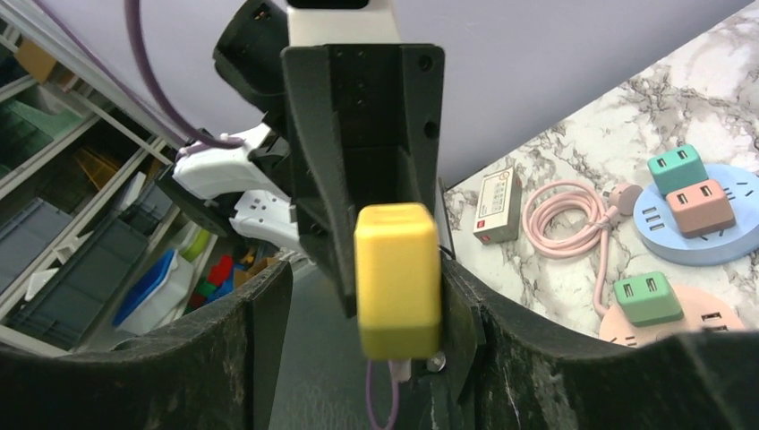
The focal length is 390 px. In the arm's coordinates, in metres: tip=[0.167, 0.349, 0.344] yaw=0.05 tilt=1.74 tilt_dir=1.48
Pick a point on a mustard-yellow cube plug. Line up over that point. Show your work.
Mustard-yellow cube plug: pixel (399, 300)
Going straight down, the gripper lands at: (364, 265)
Offset right in the picture ≈ 0.013 m
Offset up in the picture ≈ -0.022 m
Picture right, in the arm's axes = (cos(yaw), sin(yaw)) = (cos(0.05), sin(0.05)) = (0.999, 0.050)
Picture up, in the arm's axes = (-sin(yaw), cos(yaw)) = (-0.050, 0.999)
Move = offset right × picture right + offset up × picture up = 0.013 × (0.999, 0.050) + (-0.022) × (-0.050, 0.999) = (0.014, -0.021) m
New position = tip + move = (0.167, 0.349) + (0.014, -0.021) = (0.181, 0.328) m
Distance to move = √(0.014² + (-0.021)²) = 0.025 m
Lined up to begin with (within 0.02 m)? 0.025 ≥ 0.02, so no
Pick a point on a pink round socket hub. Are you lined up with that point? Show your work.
Pink round socket hub: pixel (710, 315)
Going straight down, the gripper lands at: (364, 265)
Offset right in the picture ≈ 0.126 m
Offset up in the picture ≈ 0.095 m, ignoring height (the point only appears below the landing spot because of the viewpoint)
Picture right, in the arm's axes = (cos(yaw), sin(yaw)) = (cos(0.05), sin(0.05)) = (0.999, 0.050)
Picture up, in the arm's axes = (-sin(yaw), cos(yaw)) = (-0.050, 0.999)
Move = offset right × picture right + offset up × picture up = 0.126 × (0.999, 0.050) + 0.095 × (-0.050, 0.999) = (0.121, 0.101) m
New position = tip + move = (0.167, 0.349) + (0.121, 0.101) = (0.288, 0.450) m
Distance to move = √(0.121² + 0.101²) = 0.158 m
Lined up (within 0.02 m)? 0.158 ≥ 0.02, so no
